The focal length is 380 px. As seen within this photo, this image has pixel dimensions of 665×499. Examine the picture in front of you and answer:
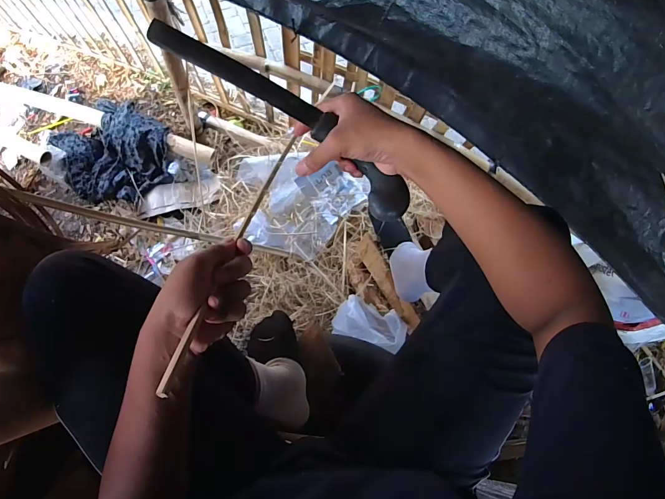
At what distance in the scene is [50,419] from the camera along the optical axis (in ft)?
1.060

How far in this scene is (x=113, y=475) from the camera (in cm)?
29.3

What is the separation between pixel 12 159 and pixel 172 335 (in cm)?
152.4

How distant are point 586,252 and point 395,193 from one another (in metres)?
0.887

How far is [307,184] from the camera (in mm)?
1148

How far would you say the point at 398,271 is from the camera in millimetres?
850

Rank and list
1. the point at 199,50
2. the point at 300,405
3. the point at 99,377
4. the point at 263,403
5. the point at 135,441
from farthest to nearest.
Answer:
the point at 300,405 → the point at 263,403 → the point at 199,50 → the point at 99,377 → the point at 135,441

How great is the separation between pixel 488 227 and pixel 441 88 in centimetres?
42.6

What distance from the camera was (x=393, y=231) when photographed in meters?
0.881

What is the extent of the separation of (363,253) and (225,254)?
639 millimetres

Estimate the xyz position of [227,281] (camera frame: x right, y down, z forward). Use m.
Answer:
(-0.098, 0.031, 0.351)

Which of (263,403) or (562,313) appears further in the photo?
(263,403)

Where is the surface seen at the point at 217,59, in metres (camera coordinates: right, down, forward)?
(-0.137, -0.238, 0.420)

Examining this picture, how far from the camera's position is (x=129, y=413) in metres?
0.305

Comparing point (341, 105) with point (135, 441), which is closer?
point (135, 441)

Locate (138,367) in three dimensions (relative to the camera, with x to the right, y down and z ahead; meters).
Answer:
(-0.175, 0.112, 0.309)

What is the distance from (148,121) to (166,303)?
107.8 centimetres

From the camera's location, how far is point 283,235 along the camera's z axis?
3.740ft

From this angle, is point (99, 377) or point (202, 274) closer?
point (202, 274)

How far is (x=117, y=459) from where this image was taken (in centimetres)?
29.7

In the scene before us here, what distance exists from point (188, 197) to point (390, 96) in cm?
76.1

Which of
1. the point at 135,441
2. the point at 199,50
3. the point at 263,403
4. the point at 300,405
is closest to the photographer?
the point at 135,441

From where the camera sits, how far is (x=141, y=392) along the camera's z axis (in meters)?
0.306
